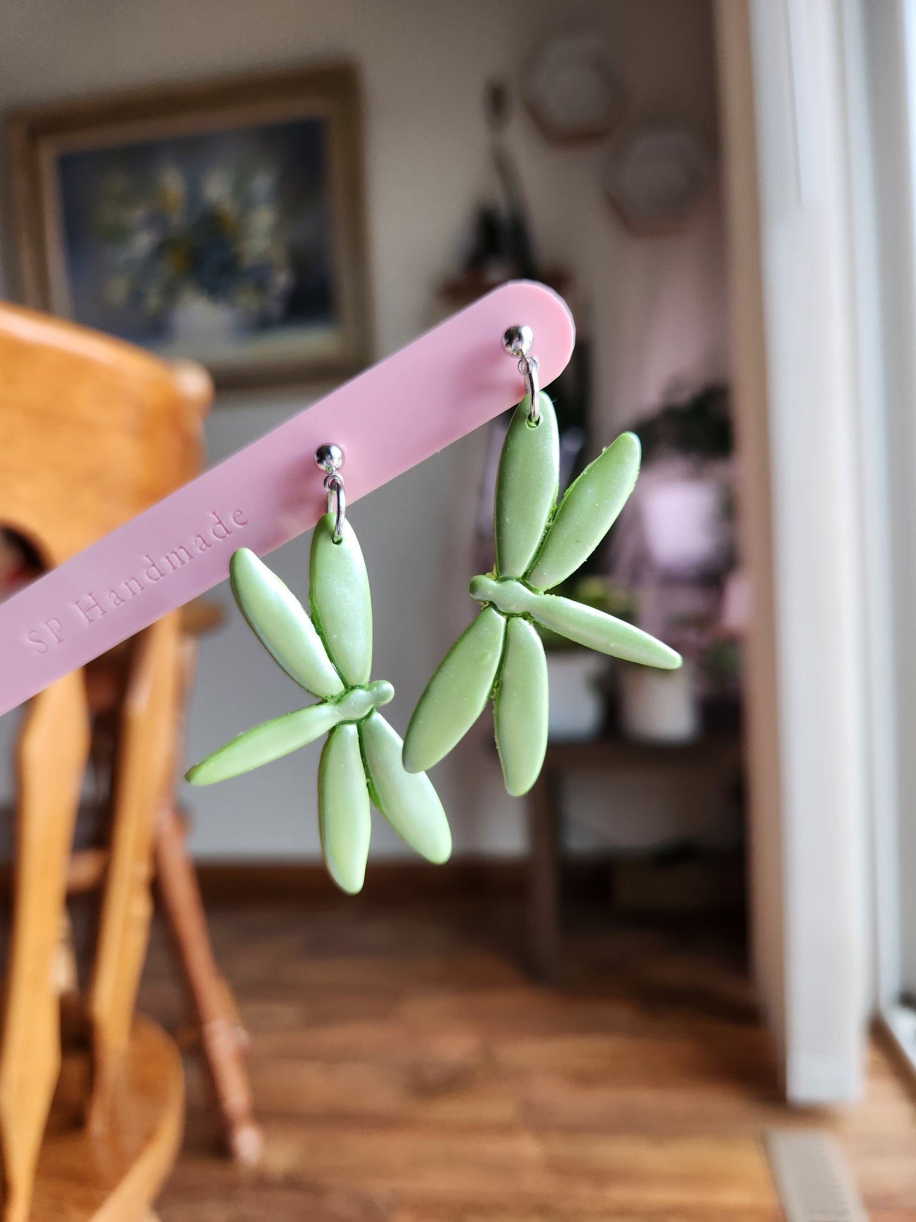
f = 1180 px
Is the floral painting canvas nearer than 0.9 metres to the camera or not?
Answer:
no
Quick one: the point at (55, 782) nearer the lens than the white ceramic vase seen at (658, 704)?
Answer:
yes
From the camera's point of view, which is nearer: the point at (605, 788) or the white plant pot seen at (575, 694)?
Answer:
the white plant pot seen at (575, 694)
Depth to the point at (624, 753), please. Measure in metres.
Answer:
1.64 metres
